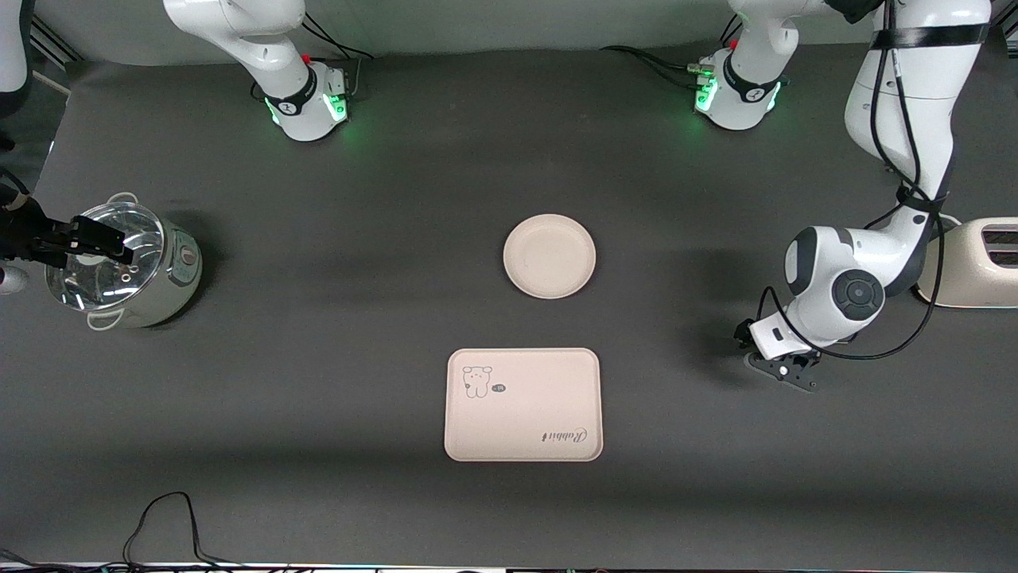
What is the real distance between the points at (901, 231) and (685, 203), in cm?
46.0
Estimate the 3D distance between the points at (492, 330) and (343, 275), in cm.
35.3
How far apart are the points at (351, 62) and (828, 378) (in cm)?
132.1
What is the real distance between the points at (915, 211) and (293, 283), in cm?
112.1
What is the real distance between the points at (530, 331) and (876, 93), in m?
0.69
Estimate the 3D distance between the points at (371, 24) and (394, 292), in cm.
68.6
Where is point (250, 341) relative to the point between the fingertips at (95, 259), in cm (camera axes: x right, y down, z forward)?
0.4, 15.2, 40.5
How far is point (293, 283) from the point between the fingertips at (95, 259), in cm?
45.4
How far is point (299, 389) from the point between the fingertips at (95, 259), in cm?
45.6
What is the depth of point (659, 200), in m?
1.17
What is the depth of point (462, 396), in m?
1.03
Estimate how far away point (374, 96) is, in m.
1.31
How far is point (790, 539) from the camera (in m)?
0.93
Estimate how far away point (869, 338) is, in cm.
103.9
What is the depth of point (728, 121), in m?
1.21
